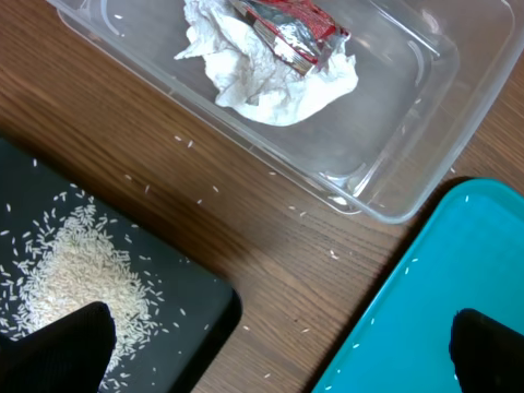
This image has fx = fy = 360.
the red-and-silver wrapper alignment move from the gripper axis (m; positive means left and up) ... (-0.01, 0.07)
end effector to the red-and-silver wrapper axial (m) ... 0.22
